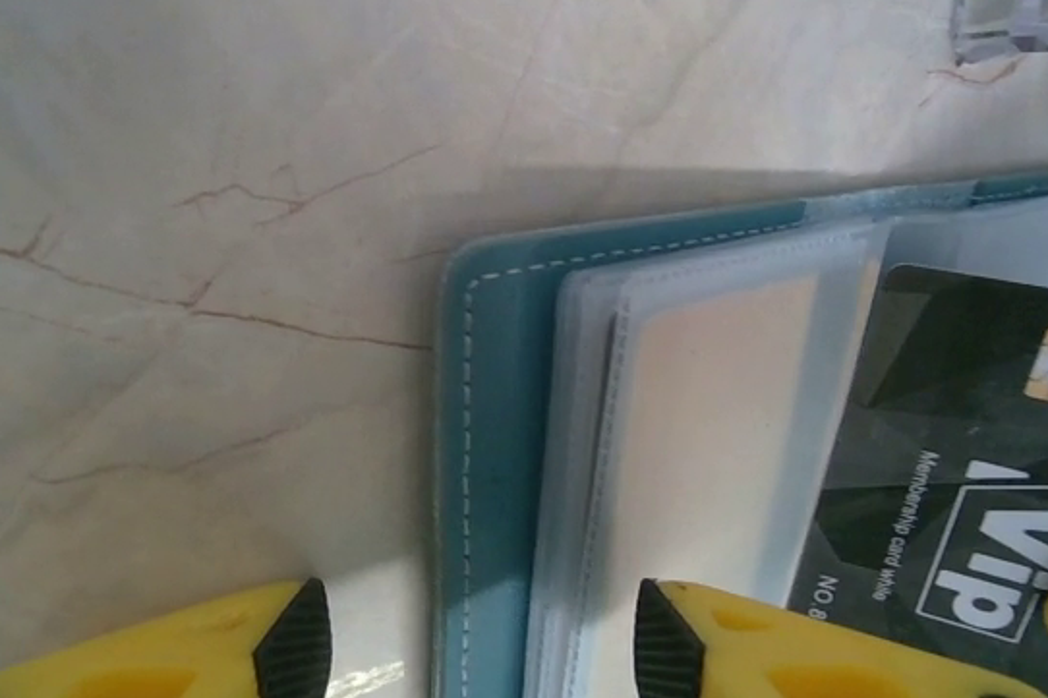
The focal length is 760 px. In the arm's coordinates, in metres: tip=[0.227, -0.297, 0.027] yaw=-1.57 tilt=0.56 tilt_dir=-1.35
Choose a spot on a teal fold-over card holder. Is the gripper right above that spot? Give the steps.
Teal fold-over card holder: at (499, 283)
Going straight down, the gripper lands at: (475, 614)
Offset right in the image: about 0.004 m
Offset up in the image: about 0.042 m
Image right, in the arm's axes = (cos(yaw), sin(yaw)) = (cos(-1.57), sin(-1.57)) = (0.001, -1.000)
Image up, in the arm's axes = (-sin(yaw), cos(yaw)) = (1.000, 0.001)
Move = offset right * image right + offset up * image up = 0.004 * (0.001, -1.000) + 0.042 * (1.000, 0.001) = (0.042, -0.004) m
Target = tip + move = (0.227, -0.297) + (0.042, -0.004) = (0.269, -0.301) m
Distance to move = sqrt(0.042^2 + (-0.004)^2) = 0.042 m
Lined up (within 0.02 m)? 0.042 >= 0.02, so no
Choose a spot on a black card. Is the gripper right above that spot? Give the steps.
Black card: at (963, 480)
Going straight down, the gripper lands at: (475, 614)
Offset right in the image: about 0.076 m
Offset up in the image: about 0.004 m
Image right, in the arm's axes = (cos(yaw), sin(yaw)) = (cos(-1.57), sin(-1.57)) = (0.001, -1.000)
Image up, in the arm's axes = (-sin(yaw), cos(yaw)) = (1.000, 0.001)
Move = offset right * image right + offset up * image up = 0.076 * (0.001, -1.000) + 0.004 * (1.000, 0.001) = (0.004, -0.076) m
Target = tip + move = (0.227, -0.297) + (0.004, -0.076) = (0.231, -0.373) m
Distance to move = sqrt(0.004^2 + (-0.076)^2) = 0.076 m
Lined up (within 0.02 m)? 0.076 >= 0.02, so no
